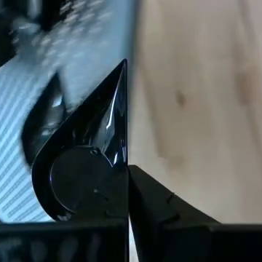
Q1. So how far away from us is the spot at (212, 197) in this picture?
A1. It's roughly 0.300 m from the lens.

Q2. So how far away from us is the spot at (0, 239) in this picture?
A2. It's roughly 0.034 m from the lens.

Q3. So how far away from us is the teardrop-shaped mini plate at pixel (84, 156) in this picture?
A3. It's roughly 0.127 m from the lens.

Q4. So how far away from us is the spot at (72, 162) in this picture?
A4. It's roughly 0.129 m from the lens.

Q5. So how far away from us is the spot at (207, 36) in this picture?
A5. It's roughly 0.275 m from the lens.

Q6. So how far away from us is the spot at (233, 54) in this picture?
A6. It's roughly 0.262 m from the lens.

